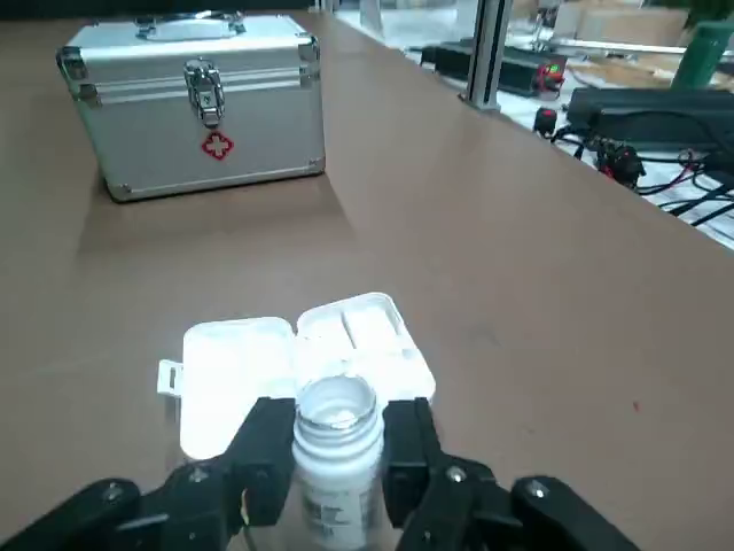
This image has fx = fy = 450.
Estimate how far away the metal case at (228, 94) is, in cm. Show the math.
True span ~ 24.2 cm
Edges: (81, 116), (319, 82)
Apparent span = sqrt((319 - 81)**2 + (116 - 82)**2) = 240 px
Distance = focal length * true span / apparent span = 450 * 24.2 / 240 = 45.4 cm
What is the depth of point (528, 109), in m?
0.790
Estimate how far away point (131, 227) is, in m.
0.464
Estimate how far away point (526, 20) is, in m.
1.502
